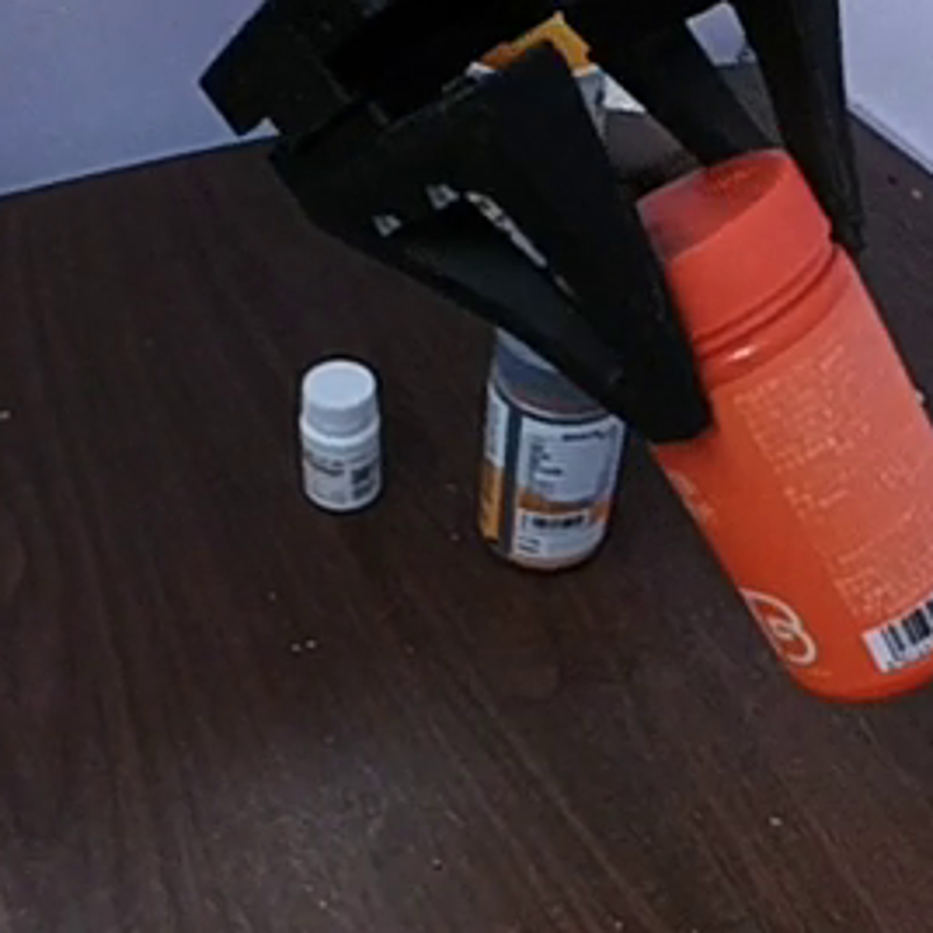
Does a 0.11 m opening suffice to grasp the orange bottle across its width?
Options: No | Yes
Yes
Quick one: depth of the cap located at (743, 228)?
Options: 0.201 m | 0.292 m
0.201 m
